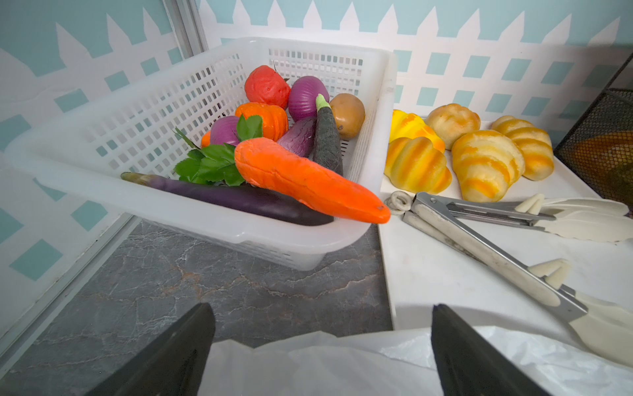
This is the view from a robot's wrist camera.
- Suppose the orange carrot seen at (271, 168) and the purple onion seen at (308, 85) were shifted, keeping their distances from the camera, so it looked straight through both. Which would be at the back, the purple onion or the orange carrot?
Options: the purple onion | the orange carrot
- the purple onion
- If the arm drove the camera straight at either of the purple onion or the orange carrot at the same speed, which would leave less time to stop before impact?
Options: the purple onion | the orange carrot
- the orange carrot
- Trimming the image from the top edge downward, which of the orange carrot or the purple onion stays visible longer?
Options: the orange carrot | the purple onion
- the orange carrot
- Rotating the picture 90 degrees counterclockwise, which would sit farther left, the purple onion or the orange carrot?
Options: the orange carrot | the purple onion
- the purple onion
